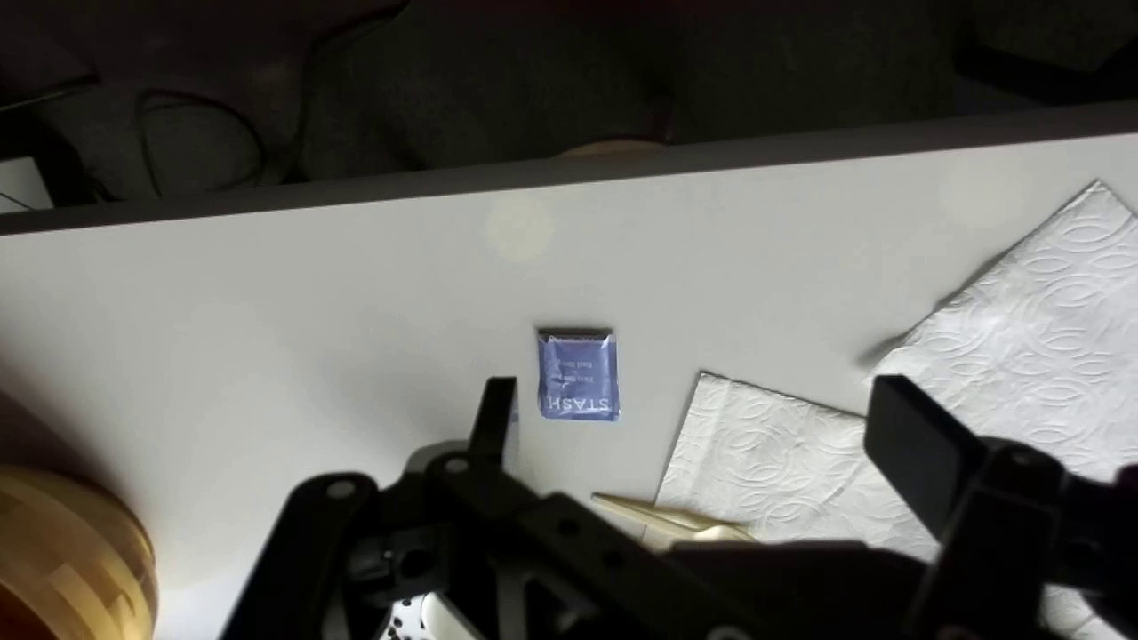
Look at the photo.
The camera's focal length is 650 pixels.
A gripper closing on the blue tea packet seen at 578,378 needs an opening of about 6.0 cm.
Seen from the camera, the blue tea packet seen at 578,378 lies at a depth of 50.0 cm.
